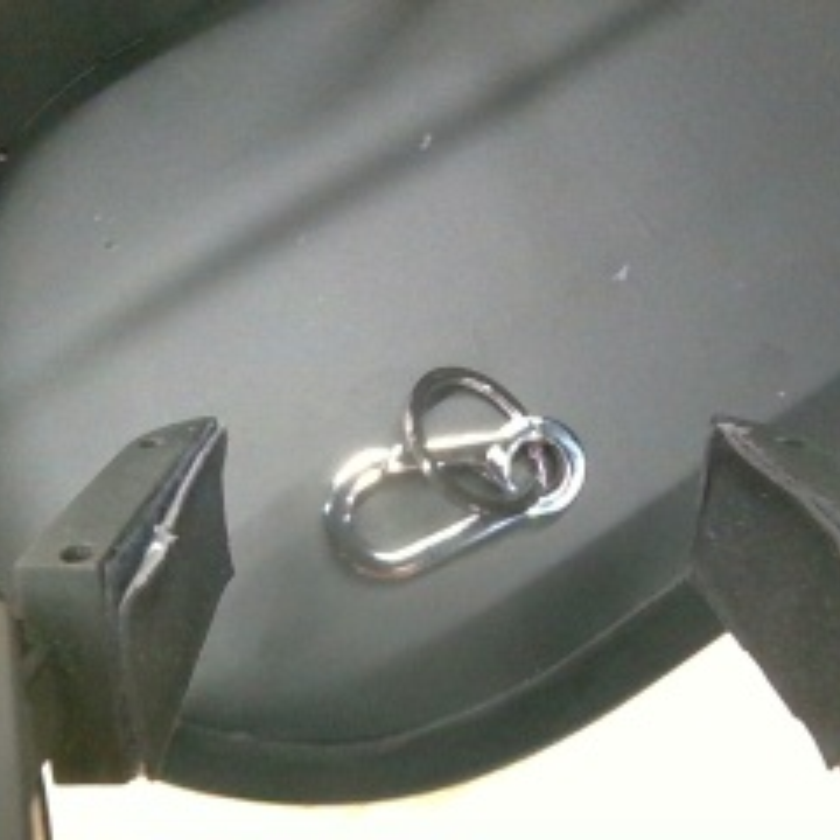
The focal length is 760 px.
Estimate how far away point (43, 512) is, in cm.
13.8
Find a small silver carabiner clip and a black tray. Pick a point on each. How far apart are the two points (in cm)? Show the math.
Small silver carabiner clip: at (477, 467), depth ~ 14.5 cm
Black tray: at (691, 211), depth ~ 15.7 cm
Difference across the image ~ 7.0 cm
Depth difference = 15.7 - 14.5 = 1.2 cm
Total distance = sqrt(difference across the image**2 + depth difference**2) = sqrt(7.0**2 + 1.2**2) = 7.1 cm
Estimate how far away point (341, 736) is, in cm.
13.5
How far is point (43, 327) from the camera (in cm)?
14.4
